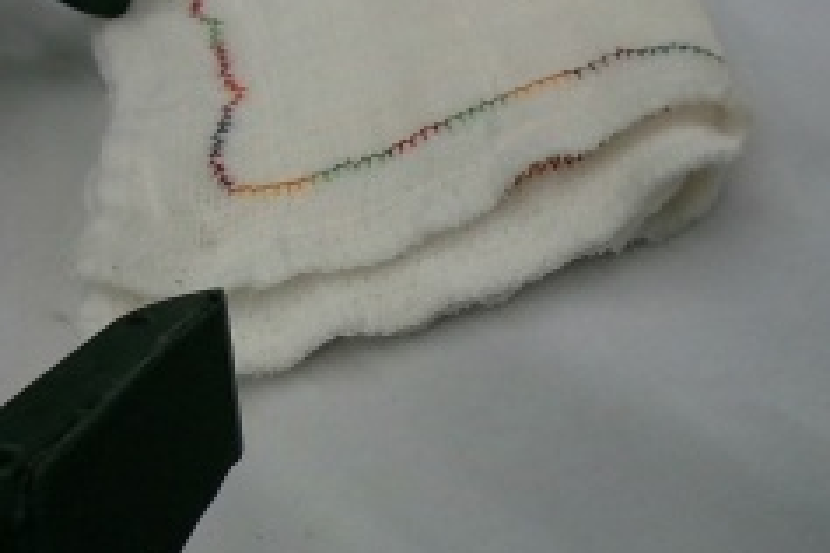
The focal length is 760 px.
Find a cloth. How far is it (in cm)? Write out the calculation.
Position in the image: (411, 57)
Edges: (100, 167), (716, 35)
Apparent size = √((716 − 100)² + (167 − 35)²) = 630 px
Physical size ≈ 14.1 cm
Depth = focal length × physical size ÷ apparent size = 760 × 14.1 ÷ 630 = 17.0 cm
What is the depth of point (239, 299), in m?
0.154
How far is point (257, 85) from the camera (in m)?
0.178
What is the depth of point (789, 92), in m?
0.168
